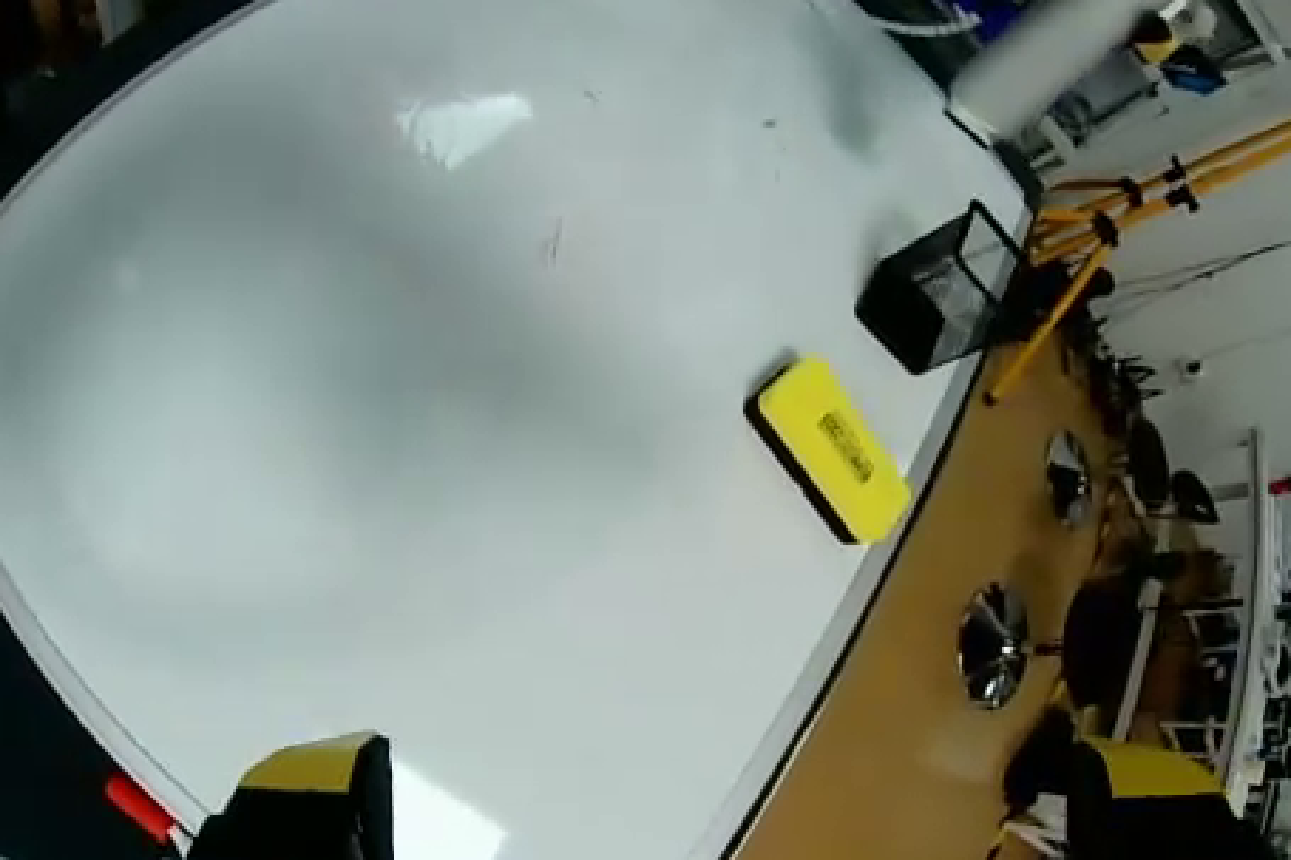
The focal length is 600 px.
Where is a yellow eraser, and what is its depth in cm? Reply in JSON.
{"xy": [801, 412], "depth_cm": 32.6}
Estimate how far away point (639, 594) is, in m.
0.289
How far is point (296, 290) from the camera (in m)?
0.220
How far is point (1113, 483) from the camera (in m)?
2.255
